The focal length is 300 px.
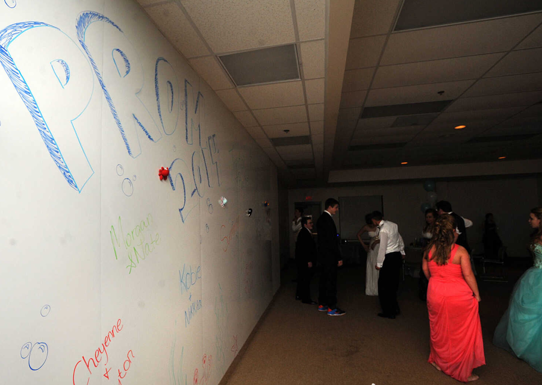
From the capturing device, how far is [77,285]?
1032 mm

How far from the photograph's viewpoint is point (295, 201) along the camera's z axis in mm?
10963

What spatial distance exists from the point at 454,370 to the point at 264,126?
10.3 ft

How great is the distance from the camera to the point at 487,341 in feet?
10.7

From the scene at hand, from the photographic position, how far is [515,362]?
9.18ft

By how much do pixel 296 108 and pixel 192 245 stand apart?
1935 millimetres

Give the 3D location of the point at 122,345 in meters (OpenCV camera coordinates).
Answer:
(-0.64, 0.66, 1.26)

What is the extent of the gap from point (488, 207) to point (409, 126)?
678 cm

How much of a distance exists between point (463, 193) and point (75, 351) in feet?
36.2

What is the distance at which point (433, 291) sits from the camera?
272 cm

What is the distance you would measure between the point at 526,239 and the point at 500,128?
612 cm

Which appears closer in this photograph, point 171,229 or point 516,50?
point 171,229

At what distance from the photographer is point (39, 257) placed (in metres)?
0.89

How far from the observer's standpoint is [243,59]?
2.23m

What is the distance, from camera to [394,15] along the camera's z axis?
2144mm

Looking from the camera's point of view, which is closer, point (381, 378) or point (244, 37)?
point (244, 37)

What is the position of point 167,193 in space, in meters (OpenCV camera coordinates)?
(-0.59, 0.01, 1.70)

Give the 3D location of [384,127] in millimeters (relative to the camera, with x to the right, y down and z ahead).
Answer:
(1808, -1036, 4813)

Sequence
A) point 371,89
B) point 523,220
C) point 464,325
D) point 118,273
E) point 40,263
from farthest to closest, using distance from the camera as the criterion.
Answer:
point 523,220 > point 371,89 > point 464,325 > point 118,273 > point 40,263

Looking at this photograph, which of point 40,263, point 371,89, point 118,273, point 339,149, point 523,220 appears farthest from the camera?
point 523,220

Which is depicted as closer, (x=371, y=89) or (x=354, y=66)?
(x=354, y=66)

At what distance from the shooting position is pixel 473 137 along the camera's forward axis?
560cm

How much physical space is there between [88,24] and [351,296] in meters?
5.37
